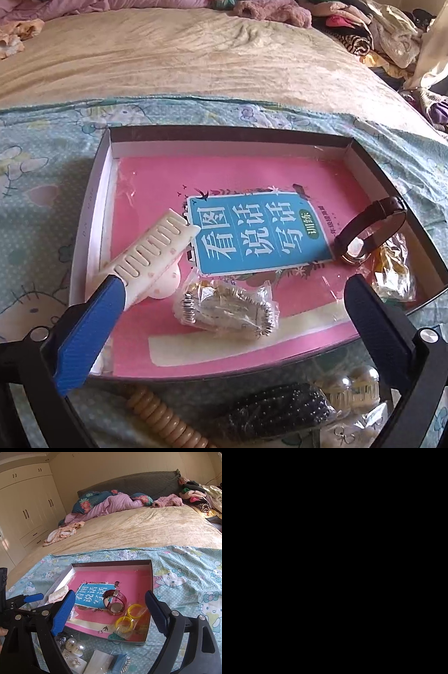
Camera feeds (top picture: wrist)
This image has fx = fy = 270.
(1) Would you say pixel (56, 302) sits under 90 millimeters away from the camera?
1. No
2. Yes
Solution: 1
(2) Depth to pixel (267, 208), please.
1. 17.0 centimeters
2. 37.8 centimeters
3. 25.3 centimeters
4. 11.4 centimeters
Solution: 3
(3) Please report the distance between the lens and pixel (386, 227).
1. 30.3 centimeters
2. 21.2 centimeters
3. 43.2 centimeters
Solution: 2
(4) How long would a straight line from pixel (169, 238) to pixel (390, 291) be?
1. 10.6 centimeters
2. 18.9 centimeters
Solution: 2
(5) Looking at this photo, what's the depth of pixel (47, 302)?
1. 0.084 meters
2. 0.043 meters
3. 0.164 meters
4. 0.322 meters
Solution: 3
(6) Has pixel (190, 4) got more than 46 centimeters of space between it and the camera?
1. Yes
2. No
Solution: 1
